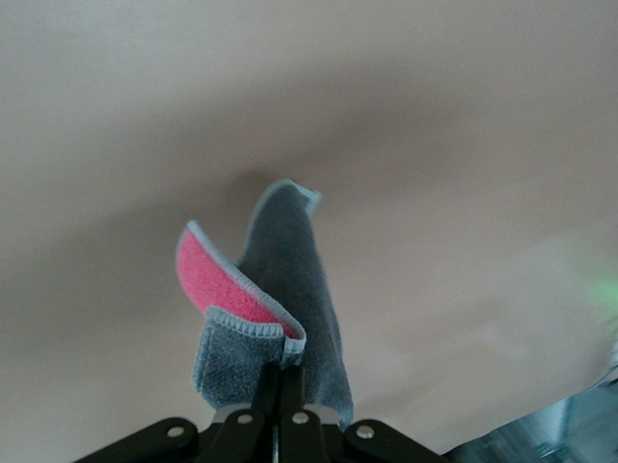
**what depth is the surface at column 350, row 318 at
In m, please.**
0.612 m.

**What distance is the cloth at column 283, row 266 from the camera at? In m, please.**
0.228 m.

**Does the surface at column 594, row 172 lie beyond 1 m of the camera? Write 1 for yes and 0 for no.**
0

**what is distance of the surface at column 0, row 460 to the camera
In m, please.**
0.550 m.

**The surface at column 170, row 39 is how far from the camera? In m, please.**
0.390 m.

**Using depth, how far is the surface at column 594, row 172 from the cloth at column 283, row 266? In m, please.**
0.613 m.

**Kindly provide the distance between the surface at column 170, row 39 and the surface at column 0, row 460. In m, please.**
0.622 m.

